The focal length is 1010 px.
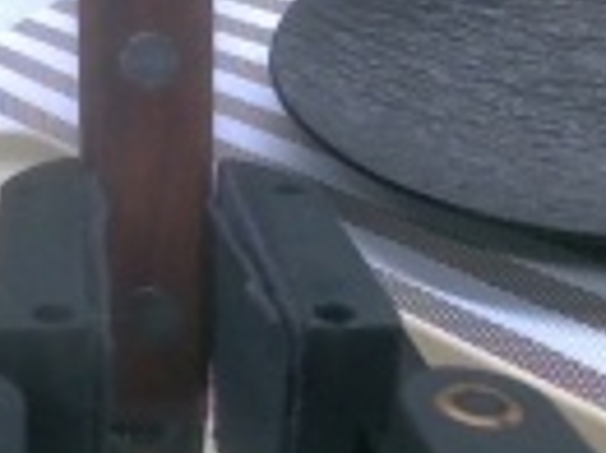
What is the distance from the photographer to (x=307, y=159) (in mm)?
316

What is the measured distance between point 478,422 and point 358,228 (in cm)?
21.8

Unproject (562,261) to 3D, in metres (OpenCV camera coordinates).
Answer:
(0.061, 0.008, 0.272)

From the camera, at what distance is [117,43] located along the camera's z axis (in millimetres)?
88

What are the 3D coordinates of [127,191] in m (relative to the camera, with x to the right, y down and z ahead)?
(-0.016, -0.003, 0.088)

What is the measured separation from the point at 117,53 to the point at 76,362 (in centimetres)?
3.1

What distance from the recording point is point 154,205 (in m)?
0.089

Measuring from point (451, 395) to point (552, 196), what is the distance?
0.208 metres

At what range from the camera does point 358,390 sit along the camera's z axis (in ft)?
0.244

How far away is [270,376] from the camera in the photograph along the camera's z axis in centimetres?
7.6

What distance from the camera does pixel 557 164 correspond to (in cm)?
29.2

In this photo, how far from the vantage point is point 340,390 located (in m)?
0.074

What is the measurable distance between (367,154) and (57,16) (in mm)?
196

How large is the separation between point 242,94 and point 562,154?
0.355ft

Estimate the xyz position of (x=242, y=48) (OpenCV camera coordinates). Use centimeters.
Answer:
(-2.3, -6.7, 37.9)

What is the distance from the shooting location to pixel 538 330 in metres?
0.254

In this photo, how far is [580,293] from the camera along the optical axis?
26.3 centimetres
